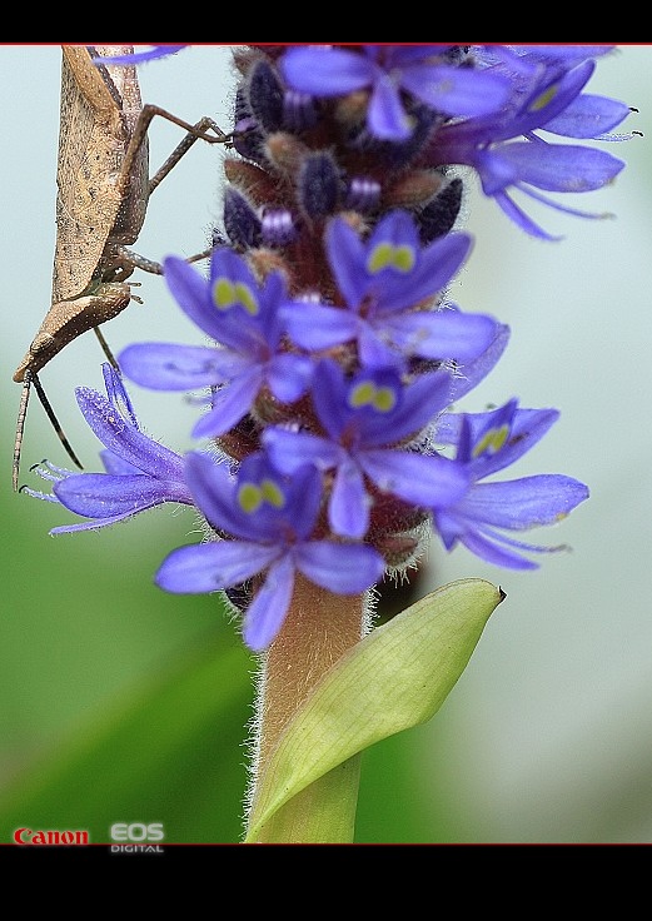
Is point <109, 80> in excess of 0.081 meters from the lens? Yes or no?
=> Yes
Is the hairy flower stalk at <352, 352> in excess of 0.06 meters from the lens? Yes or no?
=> Yes
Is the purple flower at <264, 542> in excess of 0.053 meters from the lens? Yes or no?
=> Yes
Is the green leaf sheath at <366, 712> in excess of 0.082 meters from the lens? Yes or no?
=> Yes
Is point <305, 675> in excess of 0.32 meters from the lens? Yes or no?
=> No
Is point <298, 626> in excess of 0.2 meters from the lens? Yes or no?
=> No
